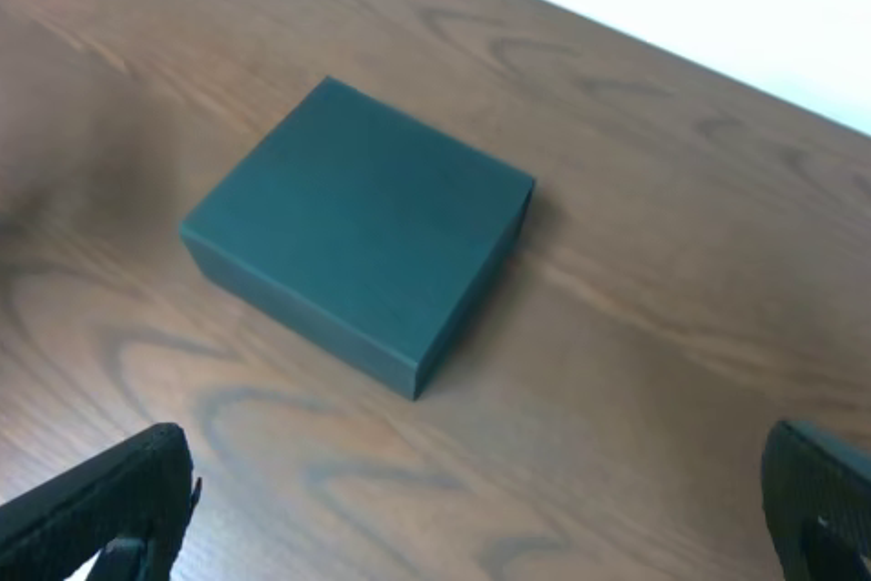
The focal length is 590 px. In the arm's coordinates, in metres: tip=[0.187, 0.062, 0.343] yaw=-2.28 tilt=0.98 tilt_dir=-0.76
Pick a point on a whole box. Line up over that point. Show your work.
Whole box: pixel (354, 228)
Spot straight below the gripper: (430, 575)
Error right in the image: about -0.066 m
Error up in the image: about 0.218 m
Image right, in the arm's axes = (cos(yaw), sin(yaw)) = (cos(-2.28), sin(-2.28)) = (-0.651, -0.759)
Image up, in the arm's axes = (-sin(yaw), cos(yaw)) = (0.759, -0.651)
Move = error right * image right + error up * image up = -0.066 * (-0.651, -0.759) + 0.218 * (0.759, -0.651) = (0.208, -0.092) m
Goal = tip + move = (0.187, 0.062) + (0.208, -0.092) = (0.395, -0.030) m
Distance to move = sqrt(0.208^2 + (-0.092)^2) = 0.227 m
Lined up before the move (within 0.02 m)? 0.227 >= 0.02, so no
